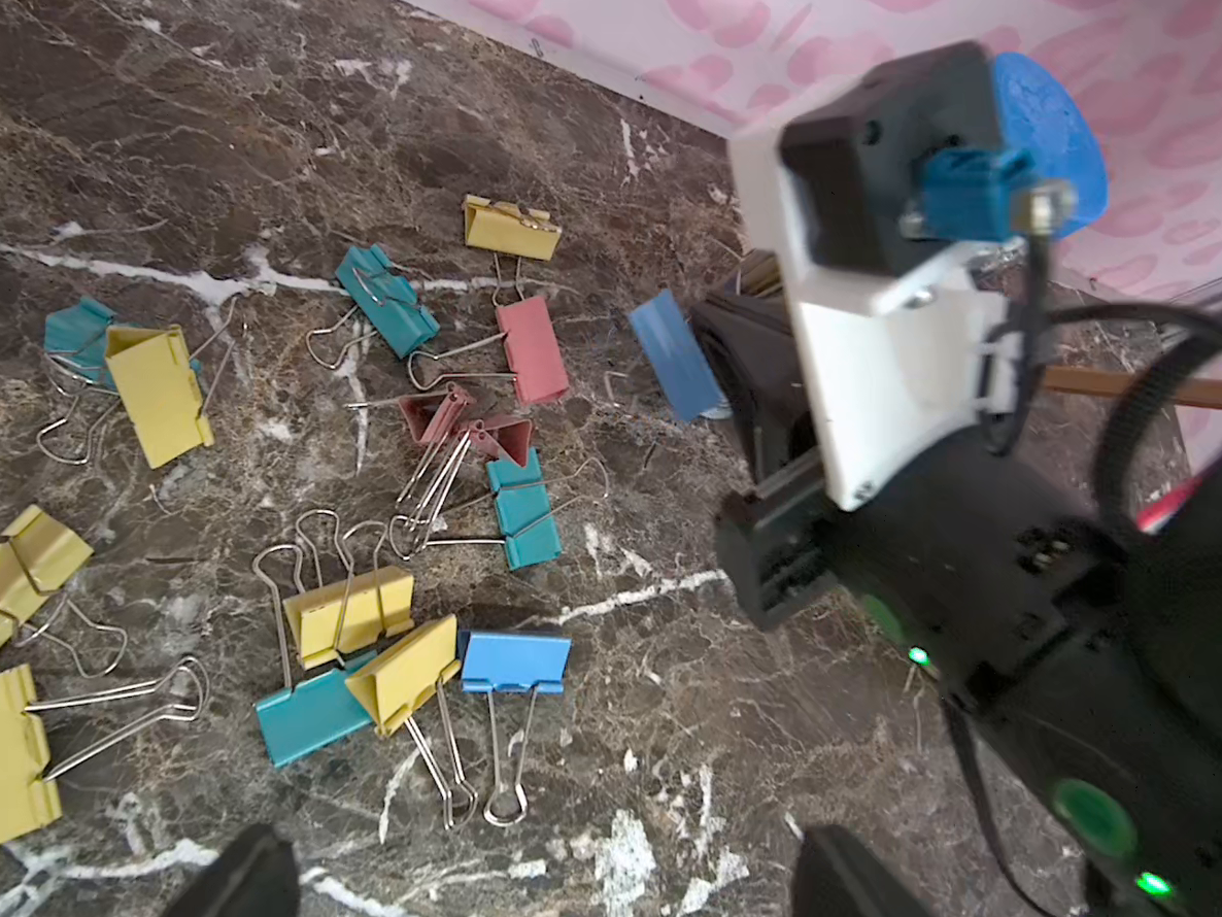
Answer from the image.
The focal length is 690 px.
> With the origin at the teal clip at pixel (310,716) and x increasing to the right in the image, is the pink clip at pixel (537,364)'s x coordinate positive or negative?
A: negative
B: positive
B
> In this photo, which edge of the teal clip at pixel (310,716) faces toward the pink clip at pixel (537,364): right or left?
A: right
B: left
A
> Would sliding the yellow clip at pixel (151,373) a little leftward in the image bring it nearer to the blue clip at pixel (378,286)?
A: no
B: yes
A
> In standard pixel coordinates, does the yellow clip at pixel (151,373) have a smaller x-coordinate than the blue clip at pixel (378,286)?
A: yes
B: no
A
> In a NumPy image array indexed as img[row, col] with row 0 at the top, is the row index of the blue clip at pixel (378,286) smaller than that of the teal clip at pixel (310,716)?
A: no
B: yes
B
